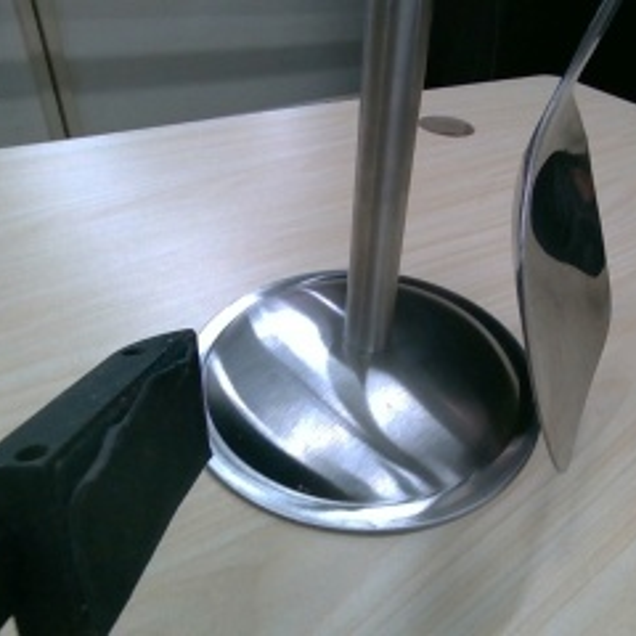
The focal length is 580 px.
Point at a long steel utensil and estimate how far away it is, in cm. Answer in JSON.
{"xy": [557, 229], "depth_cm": 16.3}
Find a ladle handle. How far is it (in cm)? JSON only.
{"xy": [382, 226], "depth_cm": 19.1}
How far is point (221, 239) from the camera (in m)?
0.31
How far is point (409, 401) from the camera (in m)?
0.23
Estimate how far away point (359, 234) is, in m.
0.20
